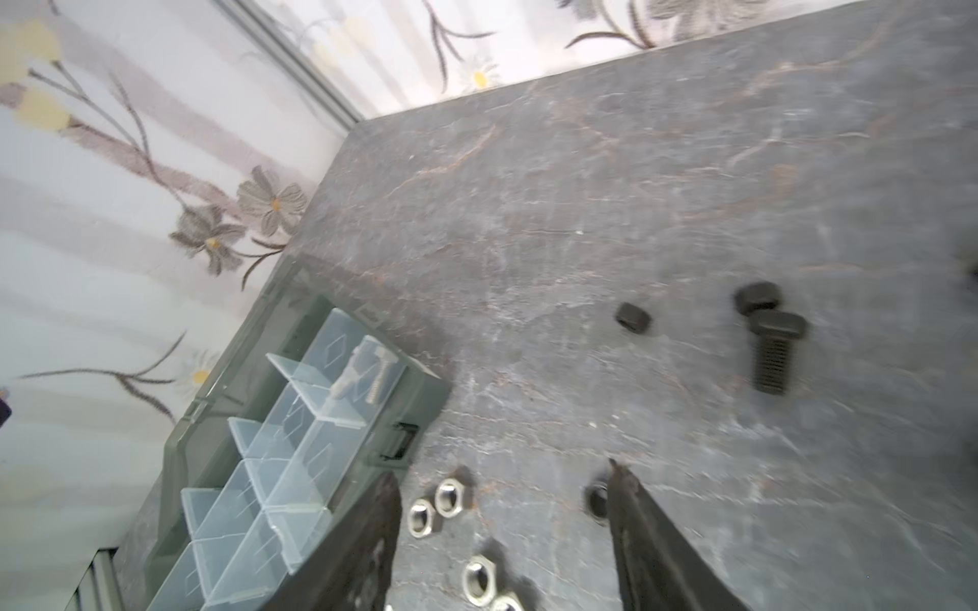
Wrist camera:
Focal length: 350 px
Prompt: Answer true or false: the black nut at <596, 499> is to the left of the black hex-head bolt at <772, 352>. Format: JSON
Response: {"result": "true"}

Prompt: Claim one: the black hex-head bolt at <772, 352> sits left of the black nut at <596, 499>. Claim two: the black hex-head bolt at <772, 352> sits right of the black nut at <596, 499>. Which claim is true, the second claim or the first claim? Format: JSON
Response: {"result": "the second claim"}

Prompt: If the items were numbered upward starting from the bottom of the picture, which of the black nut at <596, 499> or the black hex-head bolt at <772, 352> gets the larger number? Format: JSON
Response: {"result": "the black hex-head bolt"}

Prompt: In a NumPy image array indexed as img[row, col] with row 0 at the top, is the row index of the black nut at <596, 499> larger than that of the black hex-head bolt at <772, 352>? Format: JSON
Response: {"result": "yes"}

